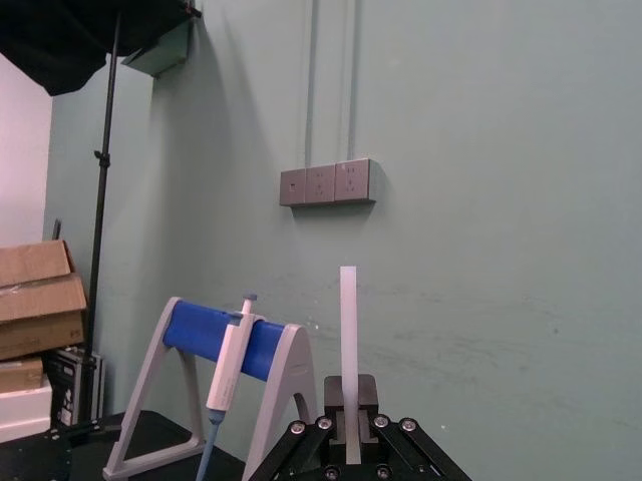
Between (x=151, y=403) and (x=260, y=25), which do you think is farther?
(x=151, y=403)

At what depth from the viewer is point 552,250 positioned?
63.4cm

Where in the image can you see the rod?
(348,331)

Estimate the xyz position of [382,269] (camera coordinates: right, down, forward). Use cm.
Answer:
(12.0, 4.6, 82.5)

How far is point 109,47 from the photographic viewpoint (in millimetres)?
1125

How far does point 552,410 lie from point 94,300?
115.0 cm

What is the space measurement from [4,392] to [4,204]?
118.5cm

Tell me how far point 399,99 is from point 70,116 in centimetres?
202.0

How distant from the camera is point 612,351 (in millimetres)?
574

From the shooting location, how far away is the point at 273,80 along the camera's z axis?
108.0 cm

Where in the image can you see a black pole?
[100, 200]

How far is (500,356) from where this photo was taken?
670 millimetres

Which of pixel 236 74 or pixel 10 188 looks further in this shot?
pixel 10 188

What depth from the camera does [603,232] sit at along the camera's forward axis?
59.2 centimetres

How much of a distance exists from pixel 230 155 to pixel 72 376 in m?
1.085

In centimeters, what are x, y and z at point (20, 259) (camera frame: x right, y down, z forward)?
(-122.0, 4.9, 156.8)

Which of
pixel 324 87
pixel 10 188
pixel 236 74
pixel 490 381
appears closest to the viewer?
pixel 490 381

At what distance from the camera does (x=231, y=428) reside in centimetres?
108.2

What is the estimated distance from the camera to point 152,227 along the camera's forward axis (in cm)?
144.3
